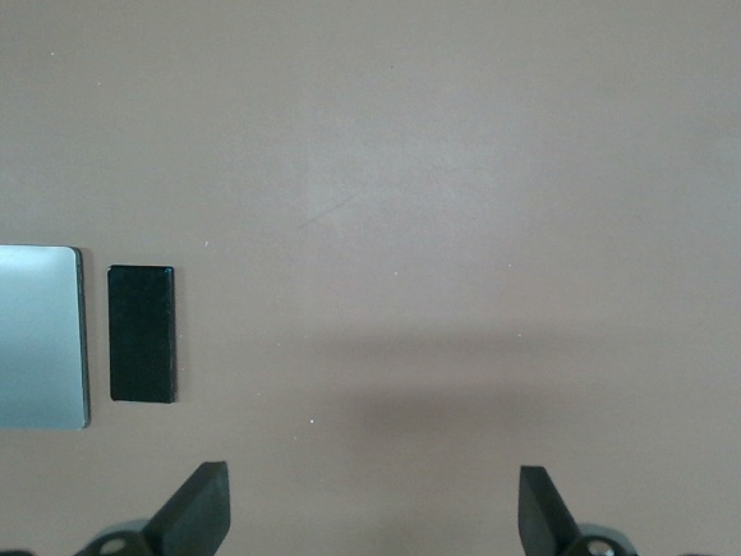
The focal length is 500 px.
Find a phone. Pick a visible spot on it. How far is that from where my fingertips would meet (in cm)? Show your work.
Where the fingertips would meet: at (379, 477), depth: about 16.4 cm
Phone: at (141, 334), depth: about 55.7 cm
Forward = object depth - fingertip depth = 55.7 - 16.4 = 39.3 cm
Right of the fingertips: about -29.6 cm
Down from the fingertips: about -1.8 cm
Straight-line distance = sqrt(forward^2 + right^2 + down^2) = sqrt(39.3^2 + (-29.6)^2 + (-1.8)^2) = 49.2 cm
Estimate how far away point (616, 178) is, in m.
0.541
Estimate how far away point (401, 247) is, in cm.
55.1
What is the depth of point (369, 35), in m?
0.527
